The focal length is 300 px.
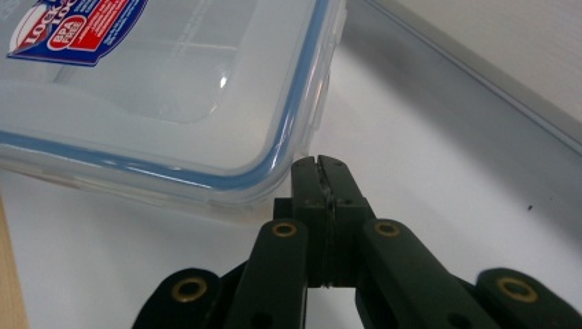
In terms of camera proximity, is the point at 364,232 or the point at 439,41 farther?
the point at 439,41

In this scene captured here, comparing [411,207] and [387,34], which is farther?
[387,34]

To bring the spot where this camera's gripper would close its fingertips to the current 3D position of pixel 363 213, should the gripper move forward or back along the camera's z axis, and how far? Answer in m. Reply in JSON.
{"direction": "back", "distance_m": 0.033}

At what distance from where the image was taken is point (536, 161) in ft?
0.48

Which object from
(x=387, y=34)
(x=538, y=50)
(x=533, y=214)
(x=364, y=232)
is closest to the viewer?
(x=364, y=232)

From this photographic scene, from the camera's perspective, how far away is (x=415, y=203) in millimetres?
145

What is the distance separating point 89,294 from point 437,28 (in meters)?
0.23

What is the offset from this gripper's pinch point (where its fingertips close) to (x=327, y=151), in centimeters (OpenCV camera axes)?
(1.1, -1.6, 5.0)

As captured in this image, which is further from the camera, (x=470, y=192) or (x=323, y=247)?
(x=470, y=192)

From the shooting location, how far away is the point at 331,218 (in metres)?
0.08

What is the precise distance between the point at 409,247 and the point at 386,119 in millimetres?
113

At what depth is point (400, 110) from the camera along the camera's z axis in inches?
6.61

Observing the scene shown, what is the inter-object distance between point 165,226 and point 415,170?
0.433 ft

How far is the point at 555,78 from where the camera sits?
0.488 feet

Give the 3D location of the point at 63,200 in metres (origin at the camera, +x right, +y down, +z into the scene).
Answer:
(-0.128, 0.020, 0.167)

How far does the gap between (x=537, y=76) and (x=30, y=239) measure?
0.916 feet

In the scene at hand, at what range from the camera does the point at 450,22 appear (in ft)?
0.57

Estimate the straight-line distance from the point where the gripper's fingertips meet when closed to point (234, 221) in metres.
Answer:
0.06

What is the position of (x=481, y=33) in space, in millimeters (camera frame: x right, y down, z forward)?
(108, -75, 167)

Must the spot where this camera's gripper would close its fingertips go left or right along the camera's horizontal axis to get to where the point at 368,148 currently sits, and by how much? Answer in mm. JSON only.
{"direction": "right", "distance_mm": 33}

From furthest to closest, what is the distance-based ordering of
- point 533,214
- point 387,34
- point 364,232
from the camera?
point 387,34, point 533,214, point 364,232

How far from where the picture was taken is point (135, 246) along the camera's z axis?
0.15 meters

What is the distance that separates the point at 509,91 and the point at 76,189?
24.4cm

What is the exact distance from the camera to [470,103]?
0.16 m

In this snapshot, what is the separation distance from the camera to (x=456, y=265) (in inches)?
5.15

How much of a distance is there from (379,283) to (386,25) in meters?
0.19

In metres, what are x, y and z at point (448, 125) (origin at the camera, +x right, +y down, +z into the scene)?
(0.086, -0.022, 0.160)
